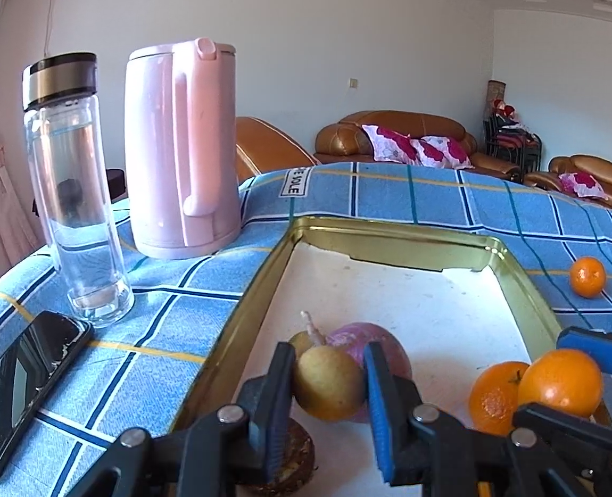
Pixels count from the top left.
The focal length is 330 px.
> the point at x=479, y=74 vs the point at x=598, y=193, which is further away
point at x=479, y=74
> At what distance from the camera does the point at x=273, y=321 appear? Report lengths in metres. A rough figure will do. Leave out the unit.
0.2
> Determine whether the point at x=273, y=149 is located at a distance greater than 2m from the camera. True or false?
false
> How far is the point at x=545, y=147 away from the point at x=273, y=149? Report lengths in metres. A rough figure will do. Leave out the unit.
3.9
> What is the depth value of the point at x=331, y=411? Report lengths in metres. A rough figure will do. Leave out the unit.
0.1
